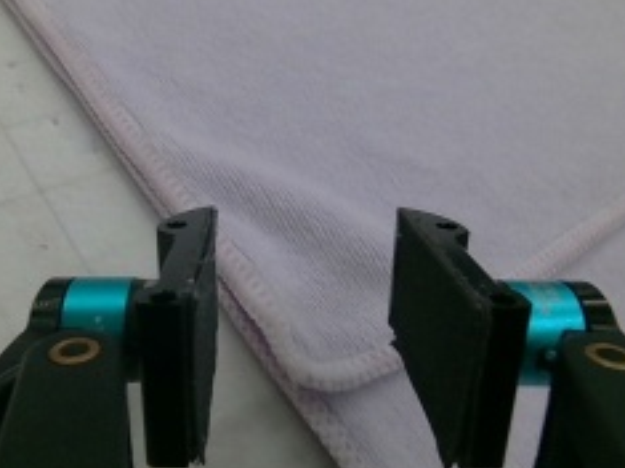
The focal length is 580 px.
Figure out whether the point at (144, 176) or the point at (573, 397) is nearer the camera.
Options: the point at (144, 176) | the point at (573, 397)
the point at (573, 397)
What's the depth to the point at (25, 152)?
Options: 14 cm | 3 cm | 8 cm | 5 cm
14 cm
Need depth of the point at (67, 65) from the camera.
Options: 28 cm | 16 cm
16 cm
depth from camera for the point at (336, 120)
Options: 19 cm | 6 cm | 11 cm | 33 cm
19 cm
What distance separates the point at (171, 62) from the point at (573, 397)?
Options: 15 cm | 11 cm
15 cm
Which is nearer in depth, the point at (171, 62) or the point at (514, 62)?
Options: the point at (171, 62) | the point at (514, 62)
the point at (171, 62)
